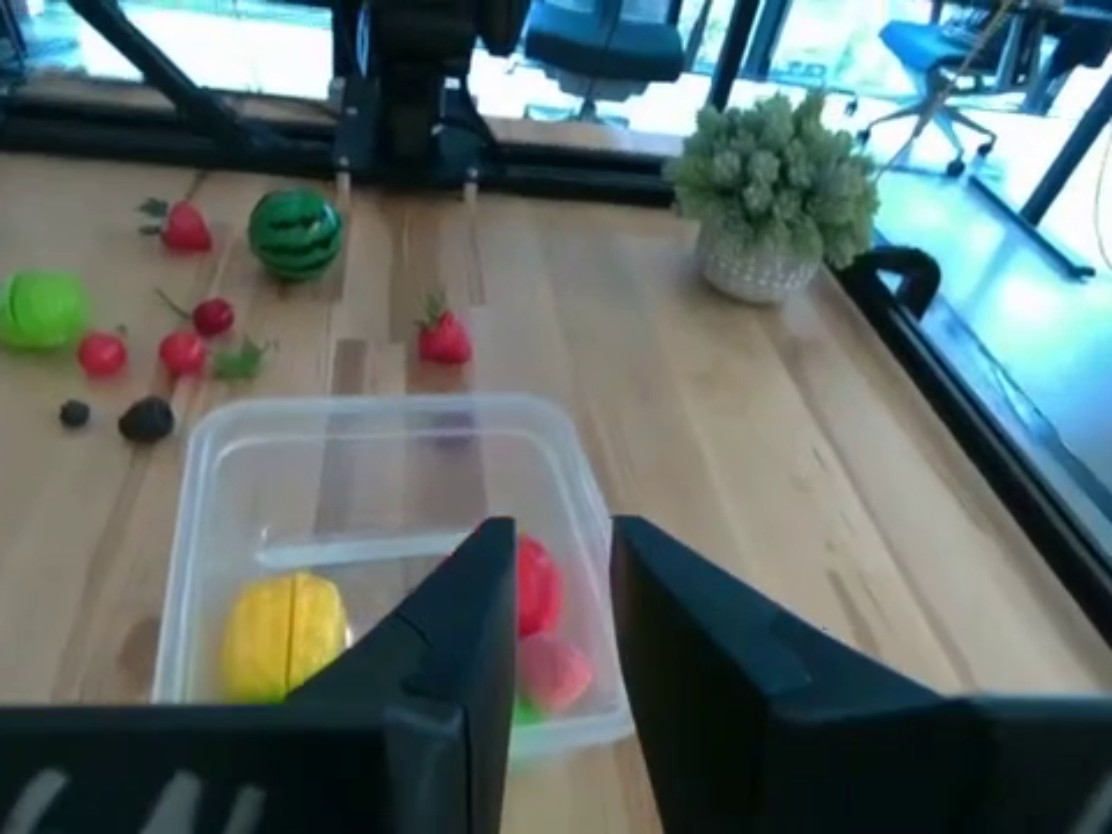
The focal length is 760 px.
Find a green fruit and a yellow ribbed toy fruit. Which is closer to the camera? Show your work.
Green fruit: pixel (295, 228), depth ≈ 46.8 cm
Yellow ribbed toy fruit: pixel (286, 624), depth ≈ 28.0 cm
Comparison: 28.0 < 46.8
Closer to the camera: yellow ribbed toy fruit
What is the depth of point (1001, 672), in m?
0.361
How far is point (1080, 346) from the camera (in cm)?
255.1
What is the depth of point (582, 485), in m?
0.321
